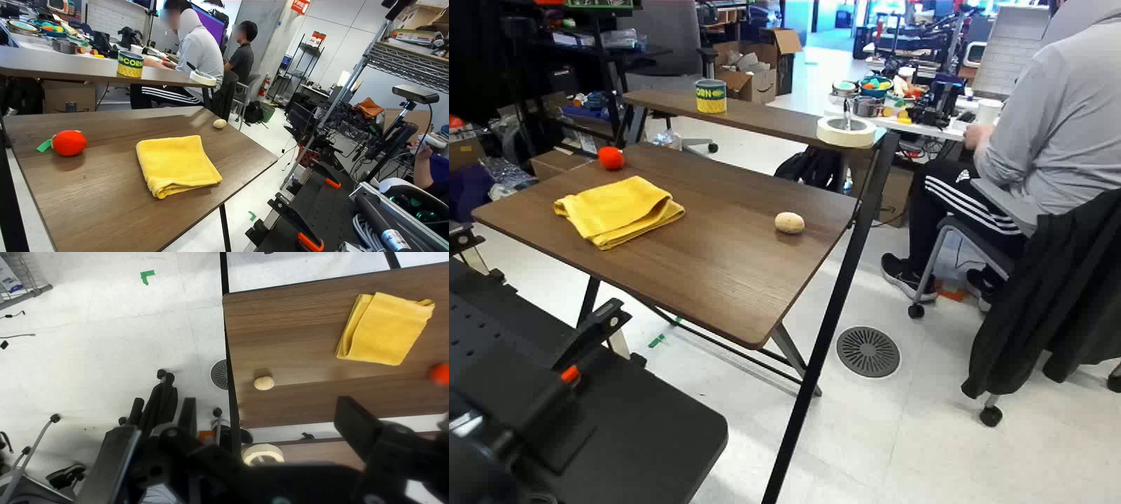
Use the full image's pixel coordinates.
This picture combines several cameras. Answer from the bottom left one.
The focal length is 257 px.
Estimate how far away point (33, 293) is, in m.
1.22
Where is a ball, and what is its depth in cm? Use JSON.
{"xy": [264, 383], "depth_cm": 75.4}
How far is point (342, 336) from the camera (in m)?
0.68
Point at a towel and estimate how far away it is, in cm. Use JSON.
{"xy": [385, 330], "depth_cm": 65.0}
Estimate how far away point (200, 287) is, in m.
1.31
